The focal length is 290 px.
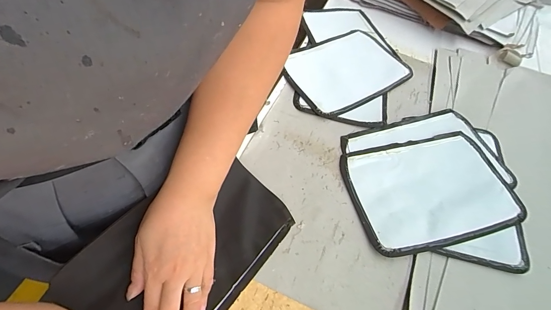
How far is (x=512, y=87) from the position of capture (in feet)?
1.943

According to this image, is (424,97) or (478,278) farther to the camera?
(424,97)

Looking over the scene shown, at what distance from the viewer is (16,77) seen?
0.099 m

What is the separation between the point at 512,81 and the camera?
584mm

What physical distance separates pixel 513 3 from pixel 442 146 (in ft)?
1.347

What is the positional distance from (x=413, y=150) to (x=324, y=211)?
0.559 feet

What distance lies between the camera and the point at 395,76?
522 mm

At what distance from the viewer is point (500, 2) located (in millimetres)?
601

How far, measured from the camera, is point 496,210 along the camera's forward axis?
1.229 ft

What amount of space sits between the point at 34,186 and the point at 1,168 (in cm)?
14.5

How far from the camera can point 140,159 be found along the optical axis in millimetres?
271

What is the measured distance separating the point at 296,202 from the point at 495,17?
22.11 inches

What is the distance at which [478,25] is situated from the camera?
0.568m

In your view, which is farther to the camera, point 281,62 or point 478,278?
point 478,278

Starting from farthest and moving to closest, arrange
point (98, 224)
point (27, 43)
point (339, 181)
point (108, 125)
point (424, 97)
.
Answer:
point (424, 97) > point (339, 181) > point (98, 224) > point (108, 125) > point (27, 43)

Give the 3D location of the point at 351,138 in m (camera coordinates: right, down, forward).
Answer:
(0.113, -0.024, 0.438)

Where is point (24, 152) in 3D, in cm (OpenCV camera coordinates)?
(-10.5, -0.1, 12.3)

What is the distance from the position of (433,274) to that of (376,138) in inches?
7.74

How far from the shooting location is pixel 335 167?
0.410 m

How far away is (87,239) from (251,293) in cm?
17.7

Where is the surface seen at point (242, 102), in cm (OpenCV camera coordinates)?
(-3.0, -4.7, 26.3)

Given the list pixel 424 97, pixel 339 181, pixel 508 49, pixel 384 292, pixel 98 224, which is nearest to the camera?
pixel 98 224

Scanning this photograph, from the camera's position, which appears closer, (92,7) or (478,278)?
(92,7)
